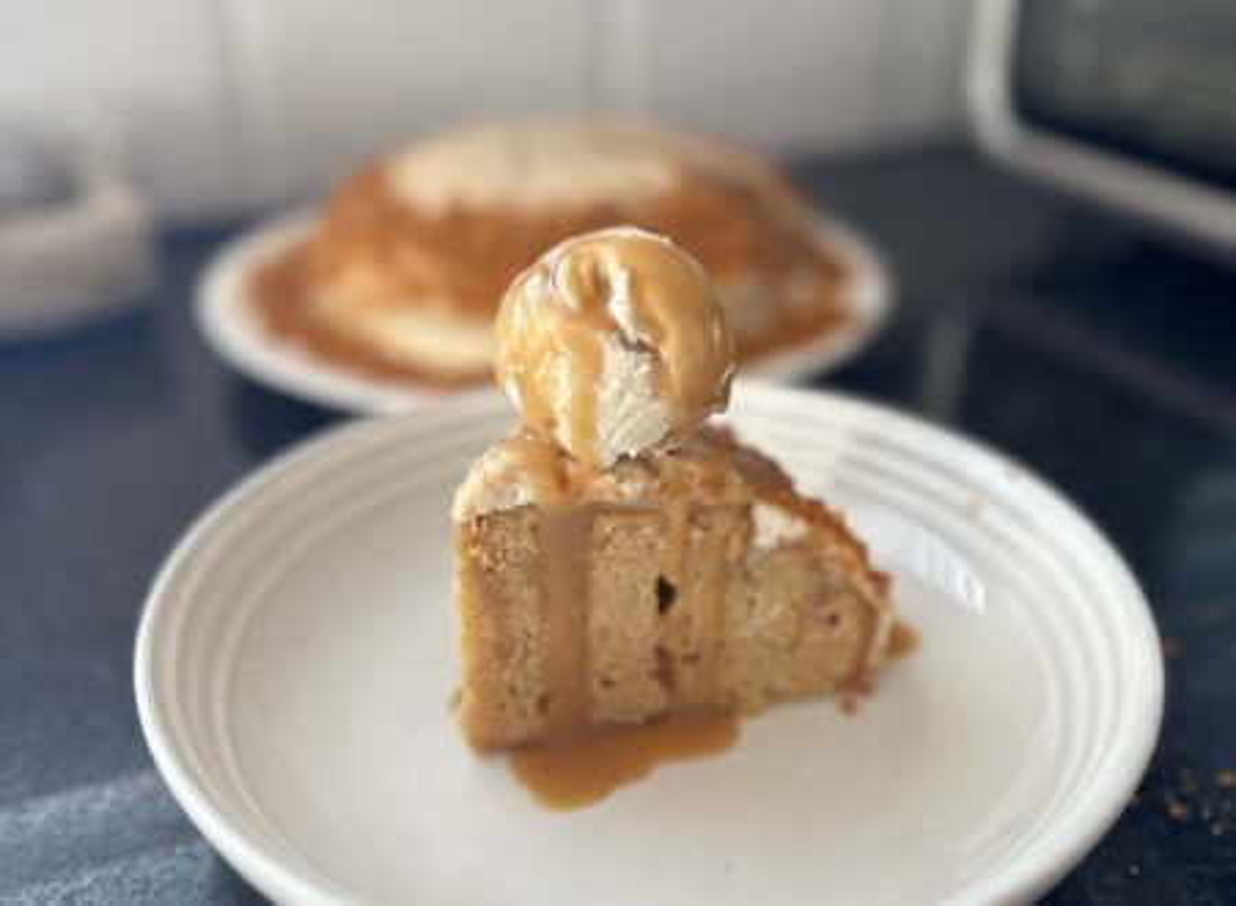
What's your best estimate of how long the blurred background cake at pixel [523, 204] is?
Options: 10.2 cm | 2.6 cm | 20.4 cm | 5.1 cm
20.4 cm
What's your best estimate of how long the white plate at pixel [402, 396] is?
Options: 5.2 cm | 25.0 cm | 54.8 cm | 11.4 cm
25.0 cm
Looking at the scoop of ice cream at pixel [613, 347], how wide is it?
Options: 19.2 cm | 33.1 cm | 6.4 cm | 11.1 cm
6.4 cm
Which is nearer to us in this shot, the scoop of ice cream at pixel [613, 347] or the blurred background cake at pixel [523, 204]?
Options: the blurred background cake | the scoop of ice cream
the scoop of ice cream
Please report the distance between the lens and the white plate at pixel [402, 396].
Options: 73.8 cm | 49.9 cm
73.8 cm
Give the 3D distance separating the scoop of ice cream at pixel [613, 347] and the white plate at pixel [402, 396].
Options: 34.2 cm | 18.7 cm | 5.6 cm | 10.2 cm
18.7 cm
